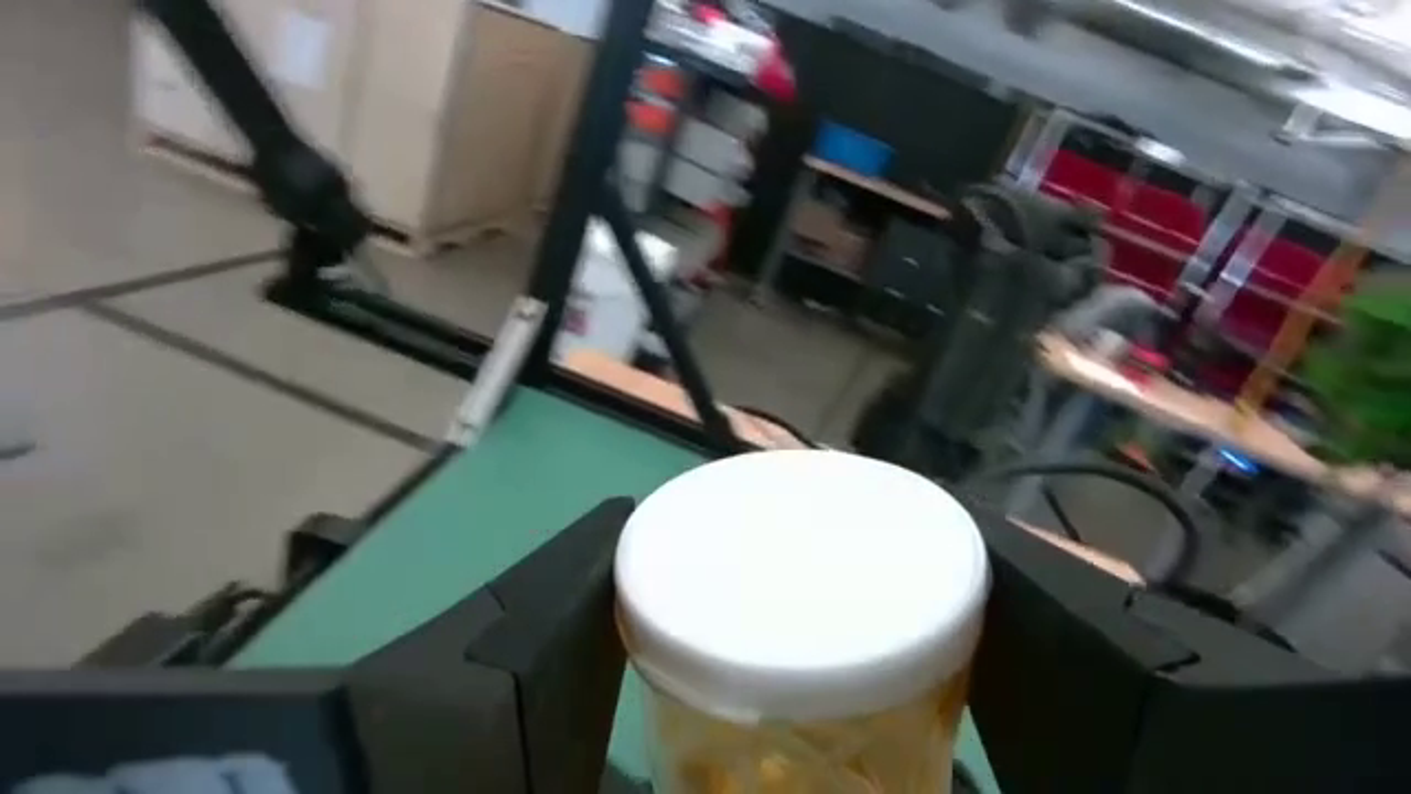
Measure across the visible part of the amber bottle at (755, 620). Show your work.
Actual size ≈ 4.2 cm
Edge pixels: (616, 620), (982, 620)
Size in the image = 982 - 616 = 366 px
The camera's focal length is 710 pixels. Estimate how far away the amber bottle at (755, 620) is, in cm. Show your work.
Depth = focal length * actual size / size in the image = 710 * 4.2 / 366 = 8.1 cm
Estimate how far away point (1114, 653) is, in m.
0.06
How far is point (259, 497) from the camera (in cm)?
160.4
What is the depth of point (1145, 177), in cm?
375.8
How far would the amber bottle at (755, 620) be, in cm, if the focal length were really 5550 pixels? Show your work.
Depth = focal length * actual size / size in the image = 5550 * 4.2 / 366 = 63.7 cm
